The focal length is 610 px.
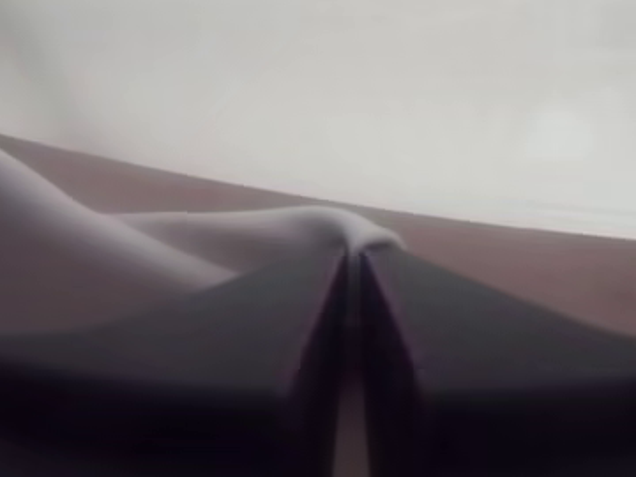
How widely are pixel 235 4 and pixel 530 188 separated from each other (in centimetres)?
29.7

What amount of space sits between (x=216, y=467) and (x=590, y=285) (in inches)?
12.49

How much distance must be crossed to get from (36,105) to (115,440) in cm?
82.8

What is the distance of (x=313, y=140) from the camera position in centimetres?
56.7

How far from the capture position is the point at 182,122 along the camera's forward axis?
63.5cm

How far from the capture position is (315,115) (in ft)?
1.773

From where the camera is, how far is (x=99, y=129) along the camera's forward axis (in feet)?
2.385

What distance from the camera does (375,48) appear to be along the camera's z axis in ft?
1.500

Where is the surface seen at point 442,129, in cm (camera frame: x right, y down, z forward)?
(10.3, -8.9, 49.1)

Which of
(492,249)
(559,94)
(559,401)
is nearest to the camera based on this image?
(559,401)

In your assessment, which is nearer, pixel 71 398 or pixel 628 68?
pixel 71 398

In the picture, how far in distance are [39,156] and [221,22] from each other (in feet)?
0.746

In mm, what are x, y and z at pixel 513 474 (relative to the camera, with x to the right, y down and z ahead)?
(14, 18, 41)

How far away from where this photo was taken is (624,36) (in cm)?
35.8

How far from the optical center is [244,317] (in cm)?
6.5

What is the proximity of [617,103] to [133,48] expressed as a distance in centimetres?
45.9

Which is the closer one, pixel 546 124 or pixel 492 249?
pixel 492 249

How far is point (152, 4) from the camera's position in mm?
521

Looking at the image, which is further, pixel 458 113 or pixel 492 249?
pixel 458 113

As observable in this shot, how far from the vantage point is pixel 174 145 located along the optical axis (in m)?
0.675

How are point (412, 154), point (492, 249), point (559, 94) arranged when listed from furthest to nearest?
point (412, 154) > point (559, 94) > point (492, 249)

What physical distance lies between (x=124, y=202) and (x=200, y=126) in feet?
0.588

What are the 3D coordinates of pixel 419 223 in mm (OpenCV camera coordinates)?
(64, -9, 381)
